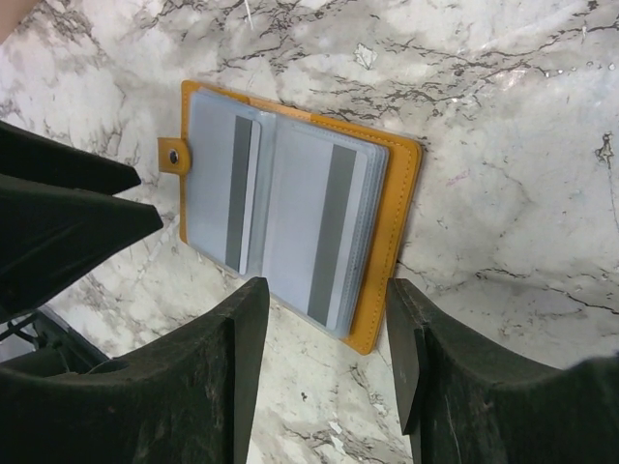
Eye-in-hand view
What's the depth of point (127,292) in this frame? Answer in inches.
~14.6in
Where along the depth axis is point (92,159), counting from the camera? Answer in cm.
~24.9cm
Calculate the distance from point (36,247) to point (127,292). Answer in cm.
~17.9cm
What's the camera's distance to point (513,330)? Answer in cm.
~15.4cm
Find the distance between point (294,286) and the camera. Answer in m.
~0.213m
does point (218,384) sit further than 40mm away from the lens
yep
